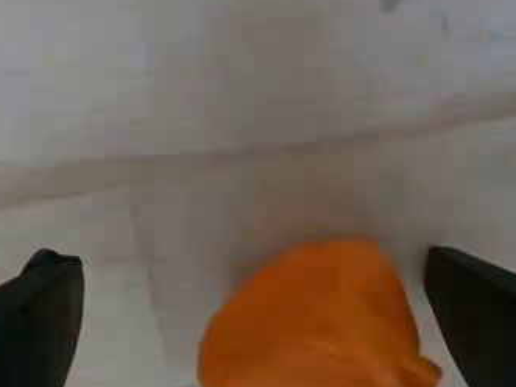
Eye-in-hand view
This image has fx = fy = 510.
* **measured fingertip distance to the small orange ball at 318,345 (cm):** 2.5
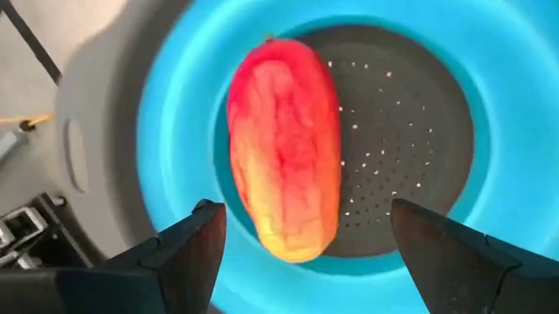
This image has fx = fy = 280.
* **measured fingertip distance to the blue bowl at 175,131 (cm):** 7.8
